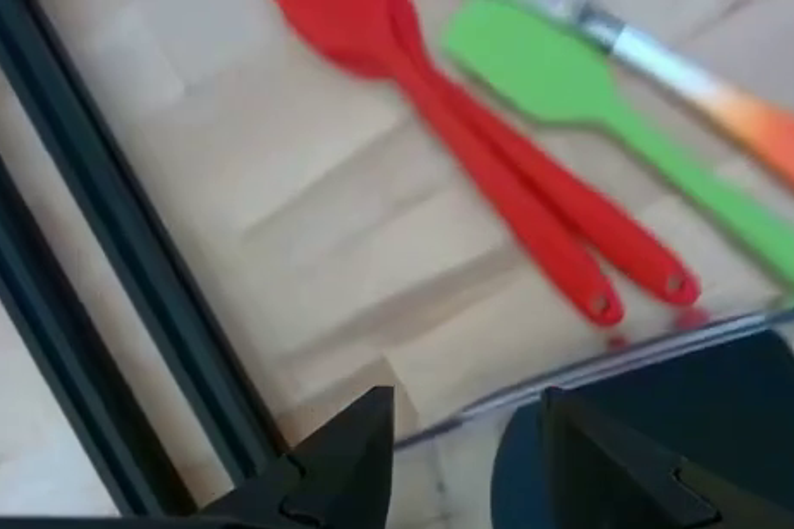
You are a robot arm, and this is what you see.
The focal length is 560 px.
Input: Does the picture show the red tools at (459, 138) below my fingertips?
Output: No.
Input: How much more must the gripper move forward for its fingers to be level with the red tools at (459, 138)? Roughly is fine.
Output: Around 12 cm to go.
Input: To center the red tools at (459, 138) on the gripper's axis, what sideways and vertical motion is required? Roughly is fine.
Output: It's 1 cm right and 5 cm up in the gripper's frame.
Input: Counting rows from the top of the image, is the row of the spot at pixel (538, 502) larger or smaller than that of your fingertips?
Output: The row number is larger for the spot at pixel (538, 502).
